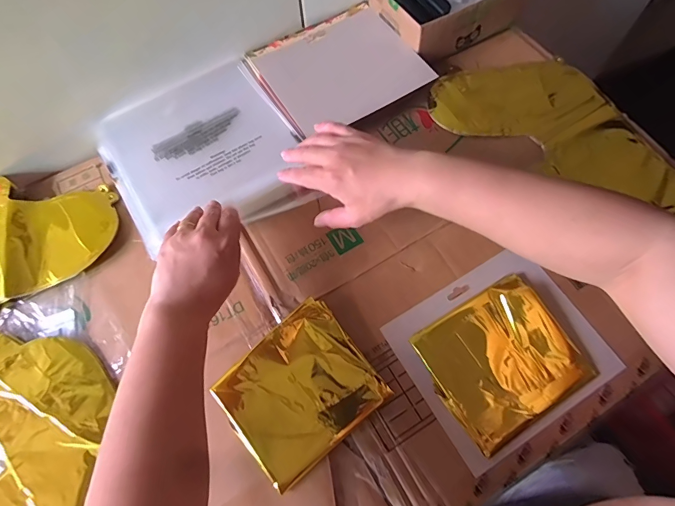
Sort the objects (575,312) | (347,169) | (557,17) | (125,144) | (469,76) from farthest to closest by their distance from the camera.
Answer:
(557,17) → (469,76) → (125,144) → (575,312) → (347,169)

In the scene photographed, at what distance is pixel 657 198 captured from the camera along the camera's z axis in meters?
0.480

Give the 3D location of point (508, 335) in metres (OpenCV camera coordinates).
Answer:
(0.180, 0.087, 0.419)

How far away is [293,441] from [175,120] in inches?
16.39

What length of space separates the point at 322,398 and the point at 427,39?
1.564ft

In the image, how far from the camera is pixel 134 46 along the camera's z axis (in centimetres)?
60.9

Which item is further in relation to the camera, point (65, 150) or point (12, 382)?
point (65, 150)

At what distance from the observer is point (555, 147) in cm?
51.4

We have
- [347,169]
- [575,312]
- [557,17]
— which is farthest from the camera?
[557,17]

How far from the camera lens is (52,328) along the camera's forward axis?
0.442 metres

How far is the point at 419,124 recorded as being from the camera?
1.787ft

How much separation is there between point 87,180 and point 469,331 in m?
0.515

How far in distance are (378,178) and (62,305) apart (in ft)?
1.271

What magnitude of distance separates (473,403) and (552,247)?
0.171 meters

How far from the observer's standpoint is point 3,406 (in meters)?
0.401

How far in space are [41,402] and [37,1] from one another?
505mm

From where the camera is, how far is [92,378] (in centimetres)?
41.8

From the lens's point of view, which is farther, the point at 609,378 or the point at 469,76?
the point at 469,76

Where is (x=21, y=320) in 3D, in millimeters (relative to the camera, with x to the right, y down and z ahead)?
(-354, 76, 445)

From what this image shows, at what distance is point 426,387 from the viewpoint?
16.09 inches

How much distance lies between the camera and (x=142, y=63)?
61.8 cm

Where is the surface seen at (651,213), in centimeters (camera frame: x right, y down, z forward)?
(24.0, -3.0, 30.5)
